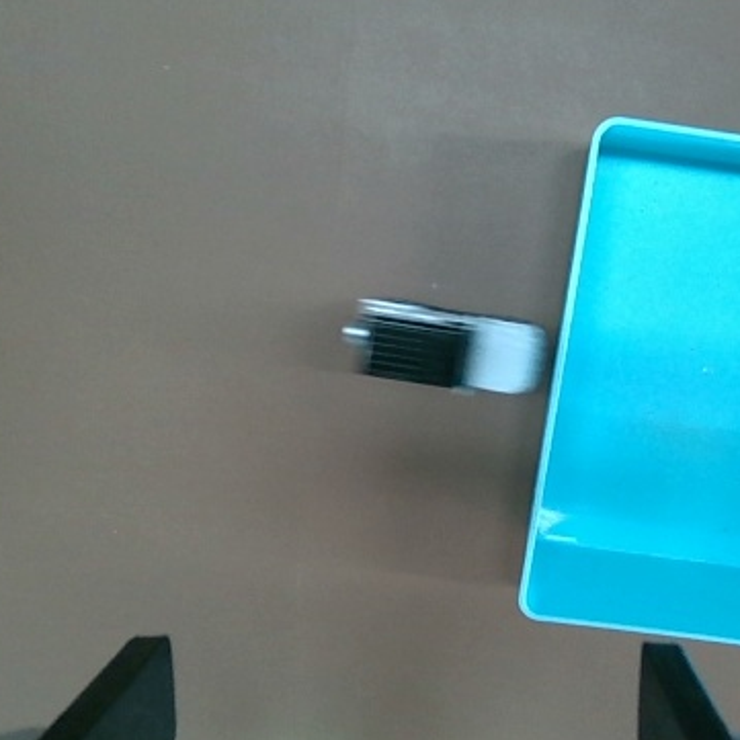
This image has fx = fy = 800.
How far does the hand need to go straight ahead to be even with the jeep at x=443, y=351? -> Approx. 37.7 centimeters.
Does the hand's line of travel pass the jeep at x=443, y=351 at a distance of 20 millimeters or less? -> No.
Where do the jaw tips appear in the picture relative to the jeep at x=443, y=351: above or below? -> Below.
